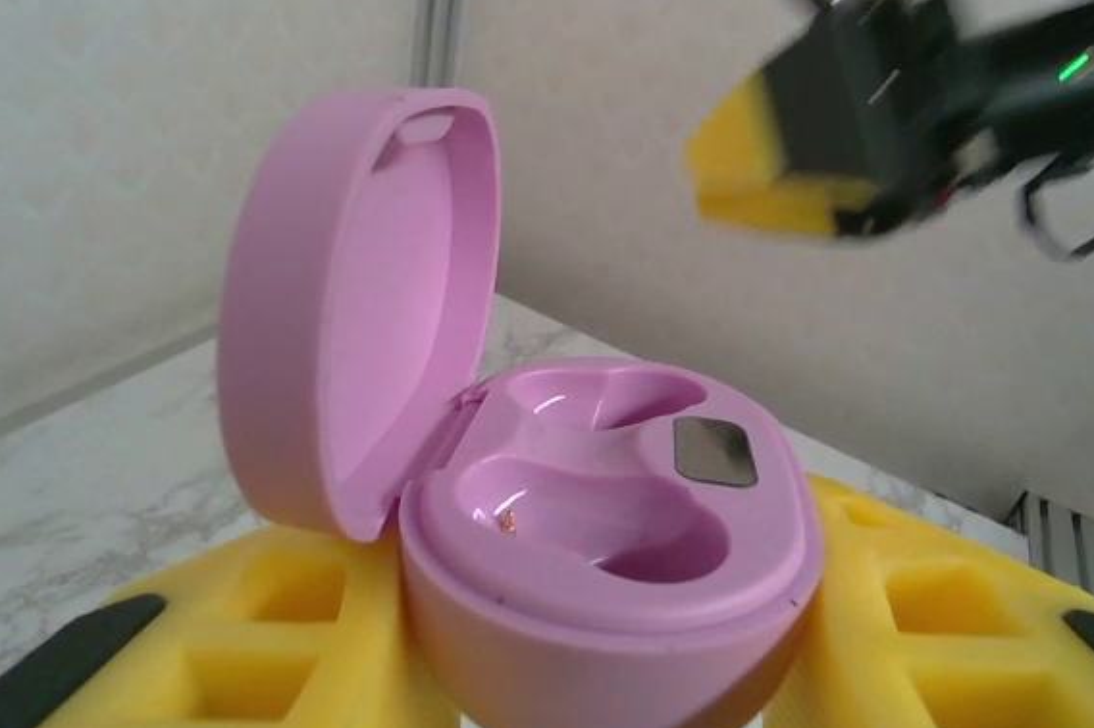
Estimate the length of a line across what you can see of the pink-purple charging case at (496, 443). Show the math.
True size ≈ 5.8 cm
Edge pixels: (254, 179), (749, 719)
Apparent size = √((749 - 254)² + (719 - 179)²) = 733 px
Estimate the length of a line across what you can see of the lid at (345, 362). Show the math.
True size ≈ 3.6 cm
Edge pixels: (318, 528), (391, 91)
Apparent size = √((391 - 318)² + (528 - 91)²) = 443 px
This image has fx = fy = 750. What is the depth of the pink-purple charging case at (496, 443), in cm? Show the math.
Depth = focal length · true size / apparent size = 750 · 5.8 / 733 = 5.9 cm
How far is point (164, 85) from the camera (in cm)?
56.5
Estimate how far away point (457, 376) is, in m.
0.10
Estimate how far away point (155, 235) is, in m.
0.61
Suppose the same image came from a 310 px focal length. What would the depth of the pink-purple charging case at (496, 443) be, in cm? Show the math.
Depth = focal length · true size / apparent size = 310 · 5.8 / 733 = 2.5 cm
